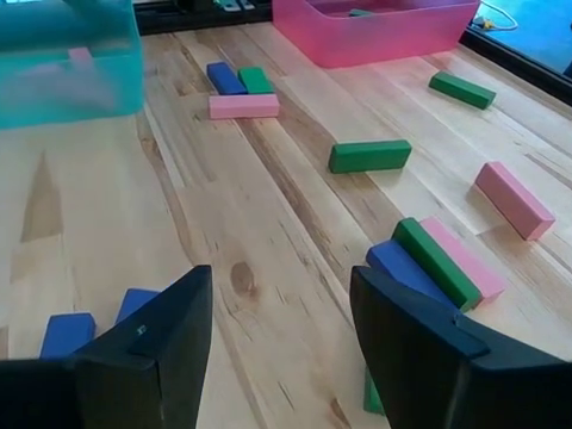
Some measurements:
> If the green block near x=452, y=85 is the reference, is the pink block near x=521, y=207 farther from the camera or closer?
Closer.
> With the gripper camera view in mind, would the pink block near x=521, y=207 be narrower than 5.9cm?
Yes.
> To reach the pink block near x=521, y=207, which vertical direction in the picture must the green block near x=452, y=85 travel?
Down.
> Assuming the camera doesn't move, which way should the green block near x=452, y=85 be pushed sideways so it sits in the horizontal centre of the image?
Left.
